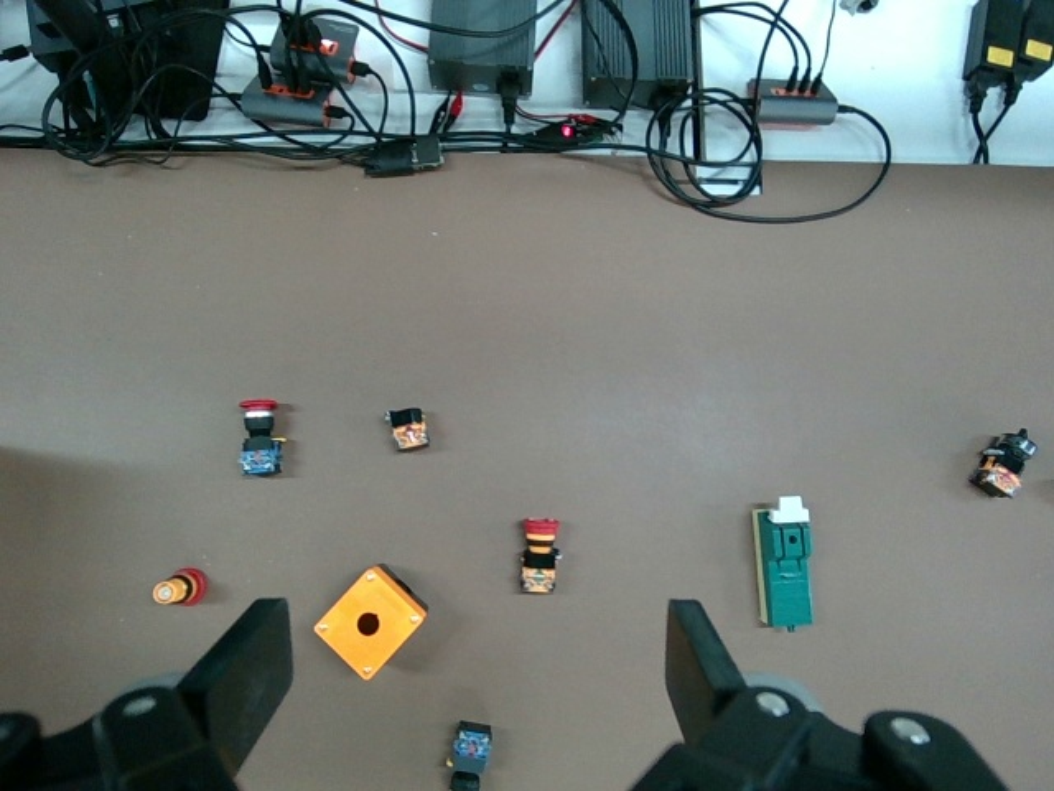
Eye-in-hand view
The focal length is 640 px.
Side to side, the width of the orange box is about 87 millimeters.
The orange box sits 609 millimeters from the camera.
